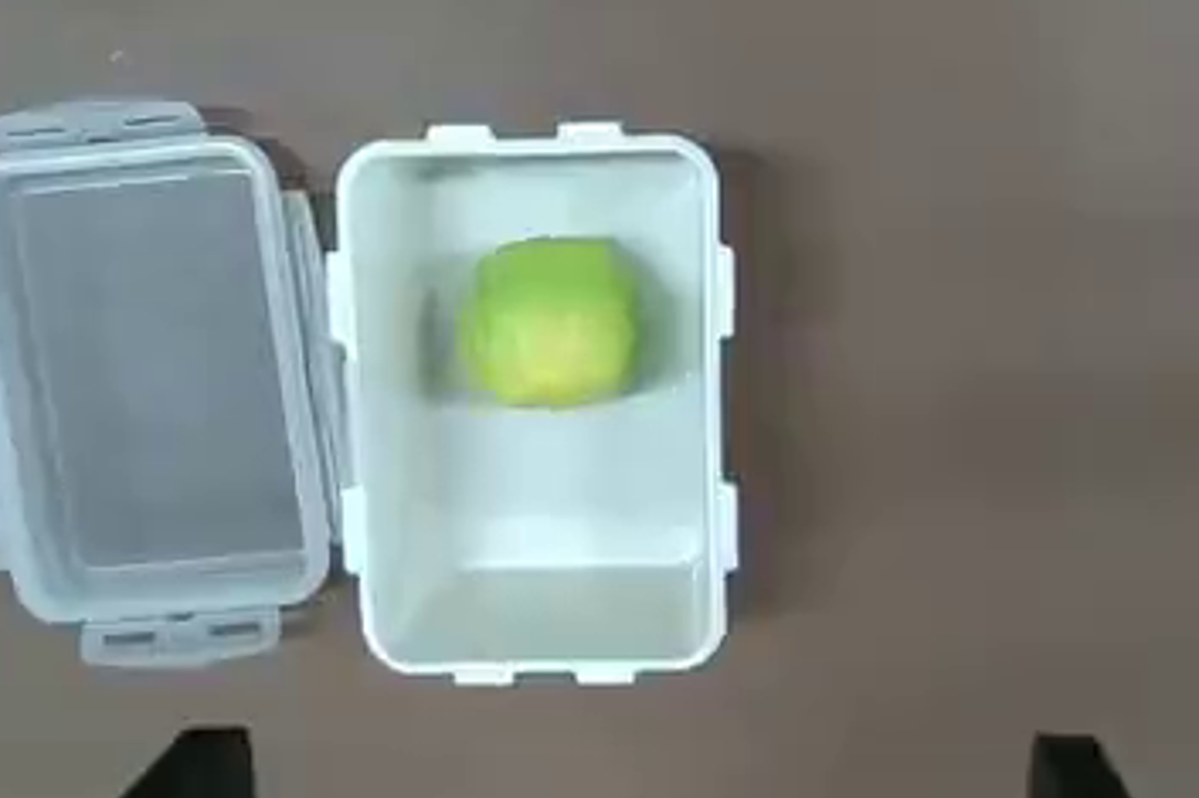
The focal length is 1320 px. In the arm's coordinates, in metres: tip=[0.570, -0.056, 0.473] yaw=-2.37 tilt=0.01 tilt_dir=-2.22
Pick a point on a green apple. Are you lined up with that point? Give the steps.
Green apple: at (551, 317)
Spot straight below the gripper: (700, 339)
Offset right in the image ≈ -0.060 m
Offset up in the image ≈ 0.008 m
Image right, in the arm's axes = (cos(yaw), sin(yaw)) = (cos(-2.37), sin(-2.37)) = (-0.717, -0.697)
Image up, in the arm's axes = (-sin(yaw), cos(yaw)) = (0.697, -0.717)
Move = offset right · image right + offset up · image up = -0.060 · (-0.717, -0.697) + 0.008 · (0.697, -0.717) = (0.049, 0.036) m
Goal = tip + move = (0.570, -0.056) + (0.049, 0.036) = (0.619, -0.020) m
Length of the move = √(0.049² + 0.036²) = 0.061 m
Lined up (within 0.02 m)? 0.061 ≥ 0.02, so no
